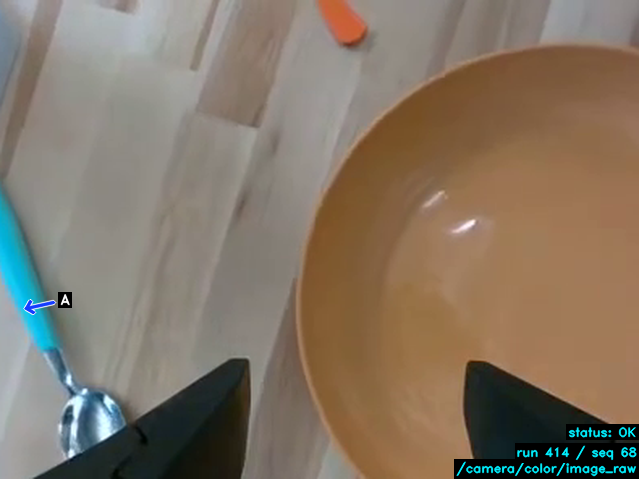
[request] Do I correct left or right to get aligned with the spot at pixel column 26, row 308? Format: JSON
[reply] {"result": "left"}
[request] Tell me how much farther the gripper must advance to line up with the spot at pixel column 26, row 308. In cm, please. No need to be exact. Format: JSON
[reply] {"result_cm": 17}
